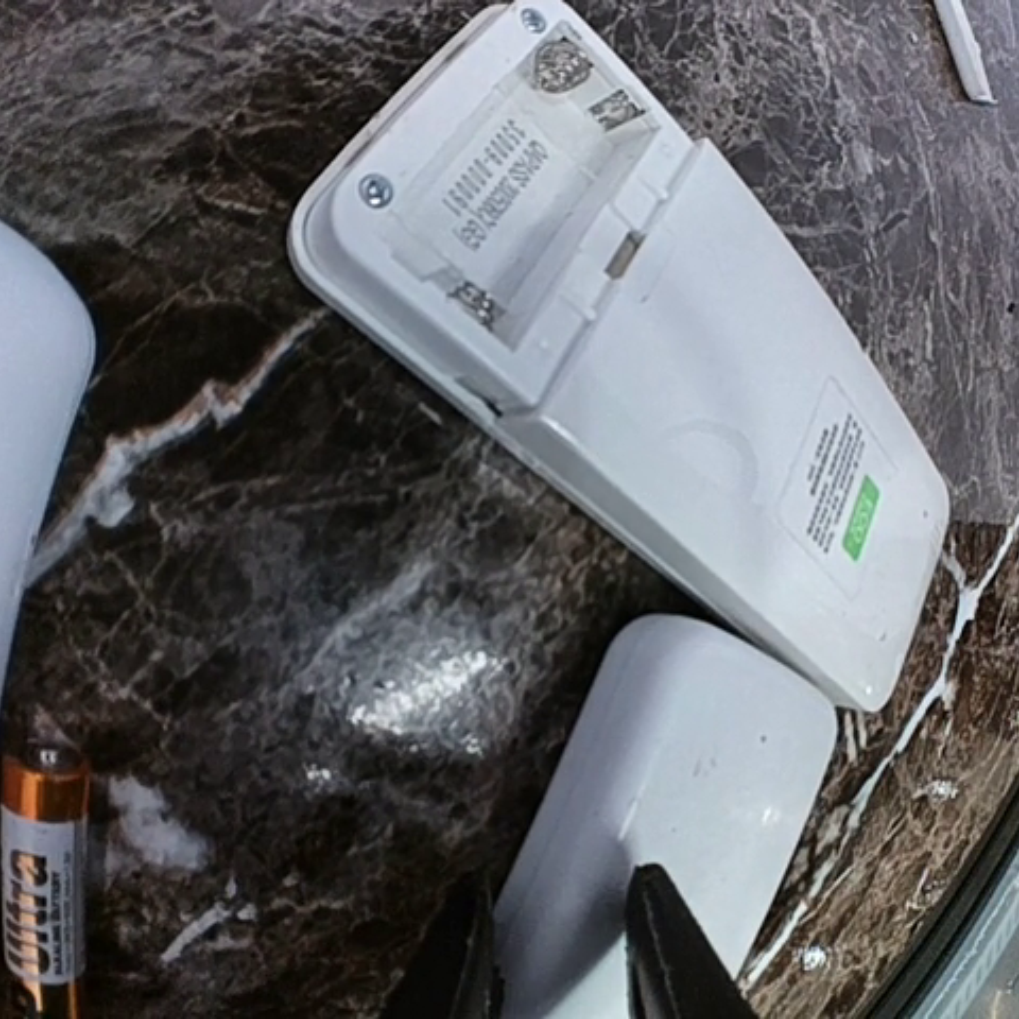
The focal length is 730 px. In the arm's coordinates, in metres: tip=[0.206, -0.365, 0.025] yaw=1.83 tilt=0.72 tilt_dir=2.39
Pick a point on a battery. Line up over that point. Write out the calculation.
Battery: at (43, 801)
Going straight down, the gripper lands at: (564, 897)
Offset right in the picture ≈ -0.062 m
Offset up in the picture ≈ 0.027 m
Picture right, in the arm's axes = (cos(yaw), sin(yaw)) = (cos(1.83), sin(1.83)) = (-0.256, 0.967)
Picture up, in the arm's axes = (-sin(yaw), cos(yaw)) = (-0.967, -0.256)
Move = offset right · picture right + offset up · picture up = -0.062 · (-0.256, 0.967) + 0.027 · (-0.967, -0.256) = (-0.010, -0.067) m
Target = tip + move = (0.206, -0.365) + (-0.010, -0.067) = (0.196, -0.432) m
Length of the move = √((-0.010)² + (-0.067)²) = 0.068 m
Lined up before moving (within 0.02 m)? 0.068 ≥ 0.02, so no
